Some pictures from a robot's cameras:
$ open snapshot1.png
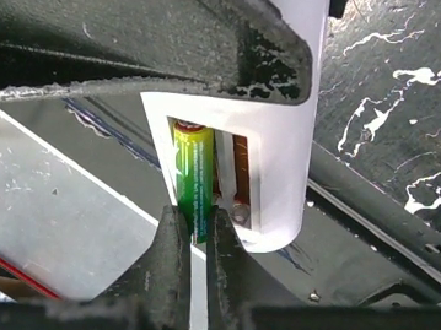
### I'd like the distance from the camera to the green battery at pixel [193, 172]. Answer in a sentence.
The green battery at pixel [193, 172] lies at roughly 12.6 cm from the camera.

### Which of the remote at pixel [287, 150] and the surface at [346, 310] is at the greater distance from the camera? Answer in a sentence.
Comparing the surface at [346, 310] and the remote at pixel [287, 150], the more distant object is the remote at pixel [287, 150].

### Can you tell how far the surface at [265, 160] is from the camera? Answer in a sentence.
The z-distance from the camera to the surface at [265, 160] is 11.7 cm.

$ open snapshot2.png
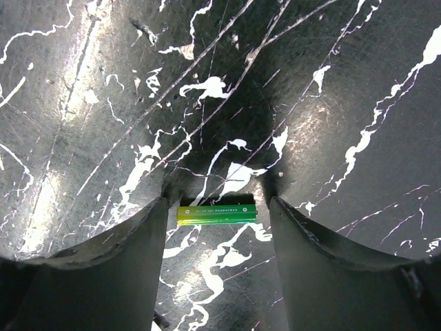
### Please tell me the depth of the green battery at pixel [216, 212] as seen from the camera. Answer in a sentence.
From the viewpoint of this photo, the green battery at pixel [216, 212] is 14.7 cm away.

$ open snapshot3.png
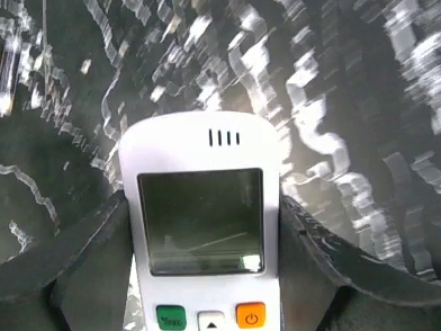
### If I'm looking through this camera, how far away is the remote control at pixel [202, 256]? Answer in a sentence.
Looking through the camera, the remote control at pixel [202, 256] is about 13.2 cm away.

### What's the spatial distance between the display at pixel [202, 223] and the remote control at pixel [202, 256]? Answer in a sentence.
The distance separating the display at pixel [202, 223] and the remote control at pixel [202, 256] is roughly 1.1 cm.

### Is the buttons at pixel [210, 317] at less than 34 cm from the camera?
yes

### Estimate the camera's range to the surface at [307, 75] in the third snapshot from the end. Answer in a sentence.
The depth of the surface at [307, 75] in the third snapshot from the end is 7.9 cm.

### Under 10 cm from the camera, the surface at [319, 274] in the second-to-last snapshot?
yes

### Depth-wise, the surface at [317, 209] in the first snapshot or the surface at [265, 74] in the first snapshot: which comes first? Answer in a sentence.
Looking at the surface at [317, 209] in the first snapshot and the surface at [265, 74] in the first snapshot, what sits nearer the lens is the surface at [265, 74] in the first snapshot.

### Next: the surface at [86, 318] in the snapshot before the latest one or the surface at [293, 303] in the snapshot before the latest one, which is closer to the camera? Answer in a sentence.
Of the surface at [86, 318] in the snapshot before the latest one and the surface at [293, 303] in the snapshot before the latest one, the camera is closer to the surface at [86, 318] in the snapshot before the latest one.

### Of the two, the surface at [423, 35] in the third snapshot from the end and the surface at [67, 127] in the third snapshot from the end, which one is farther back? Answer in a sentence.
Depth comparison of the surface at [423, 35] in the third snapshot from the end and the surface at [67, 127] in the third snapshot from the end: the farther is the surface at [67, 127] in the third snapshot from the end.

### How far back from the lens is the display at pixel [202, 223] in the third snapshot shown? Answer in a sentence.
The distance between the lens and the display at pixel [202, 223] in the third snapshot shown is 12.9 cm.

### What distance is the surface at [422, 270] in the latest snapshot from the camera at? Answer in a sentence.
The z-distance from the camera to the surface at [422, 270] in the latest snapshot is 38.8 cm.

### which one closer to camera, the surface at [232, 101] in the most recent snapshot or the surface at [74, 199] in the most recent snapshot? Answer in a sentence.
Between the surface at [232, 101] in the most recent snapshot and the surface at [74, 199] in the most recent snapshot, the one more in the foreground is the surface at [74, 199] in the most recent snapshot.

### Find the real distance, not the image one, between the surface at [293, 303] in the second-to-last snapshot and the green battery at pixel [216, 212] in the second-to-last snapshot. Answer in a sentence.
The distance separating the surface at [293, 303] in the second-to-last snapshot and the green battery at pixel [216, 212] in the second-to-last snapshot is roughly 6.1 cm.

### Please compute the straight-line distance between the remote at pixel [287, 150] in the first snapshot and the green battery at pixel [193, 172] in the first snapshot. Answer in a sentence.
The remote at pixel [287, 150] in the first snapshot and the green battery at pixel [193, 172] in the first snapshot are 2.6 cm apart.

